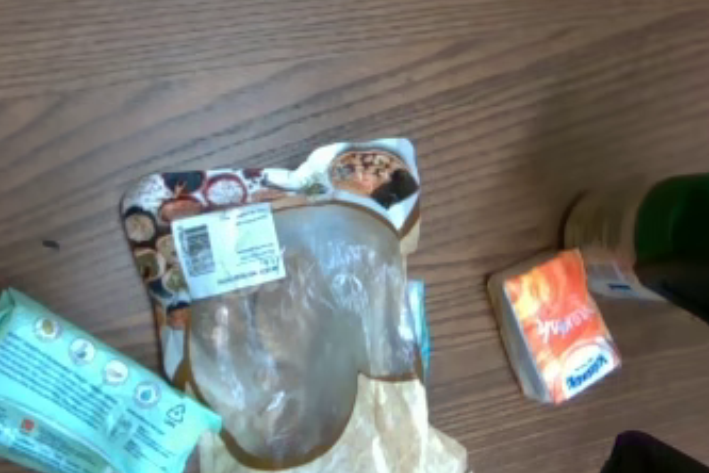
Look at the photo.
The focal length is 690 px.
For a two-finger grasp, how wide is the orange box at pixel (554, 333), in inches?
2.2in wide.
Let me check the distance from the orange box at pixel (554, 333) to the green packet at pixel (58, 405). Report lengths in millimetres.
263mm
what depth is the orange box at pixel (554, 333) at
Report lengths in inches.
It's 15.0in away.
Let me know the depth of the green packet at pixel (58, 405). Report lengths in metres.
Maybe 0.322m.
